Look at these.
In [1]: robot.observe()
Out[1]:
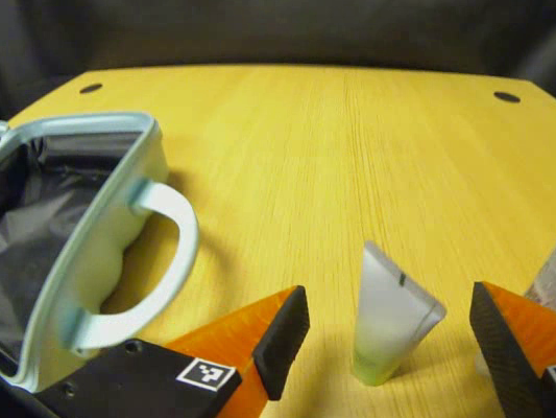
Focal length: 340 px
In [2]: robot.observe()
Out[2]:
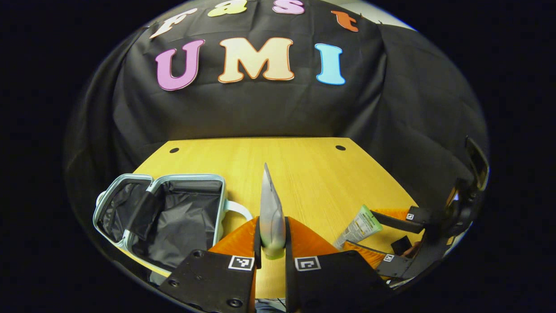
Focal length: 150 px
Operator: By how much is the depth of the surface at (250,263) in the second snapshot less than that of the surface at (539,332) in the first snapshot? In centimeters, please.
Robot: 2.5 cm
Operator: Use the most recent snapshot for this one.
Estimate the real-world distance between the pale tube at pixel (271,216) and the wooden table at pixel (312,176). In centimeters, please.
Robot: 40.4 cm
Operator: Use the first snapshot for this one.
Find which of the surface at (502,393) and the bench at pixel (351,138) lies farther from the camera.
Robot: the bench at pixel (351,138)
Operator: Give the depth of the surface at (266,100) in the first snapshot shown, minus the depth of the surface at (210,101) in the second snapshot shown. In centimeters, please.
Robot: -9.2 cm
